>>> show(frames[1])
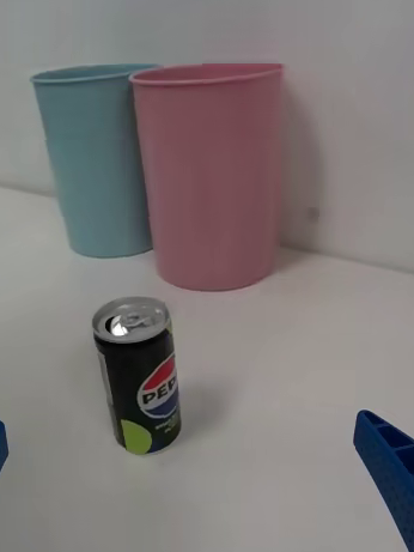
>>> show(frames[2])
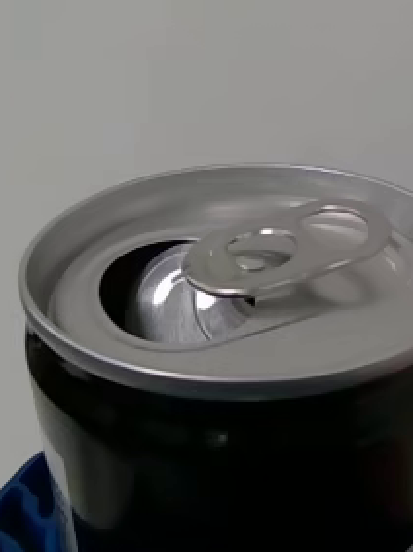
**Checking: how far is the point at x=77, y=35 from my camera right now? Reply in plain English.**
Depth: 25.8 centimeters.

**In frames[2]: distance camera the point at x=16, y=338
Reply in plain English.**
Close to 41.9 centimeters.

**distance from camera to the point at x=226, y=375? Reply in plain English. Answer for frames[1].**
Somewhere near 40.8 centimeters.

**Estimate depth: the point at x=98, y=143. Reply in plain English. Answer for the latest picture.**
The depth is 27.6 centimeters.

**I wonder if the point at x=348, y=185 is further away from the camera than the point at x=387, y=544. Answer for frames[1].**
yes

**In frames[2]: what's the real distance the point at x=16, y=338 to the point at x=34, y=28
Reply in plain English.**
The distance is about 19.2 centimeters.

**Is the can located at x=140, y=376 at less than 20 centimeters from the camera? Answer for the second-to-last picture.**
no

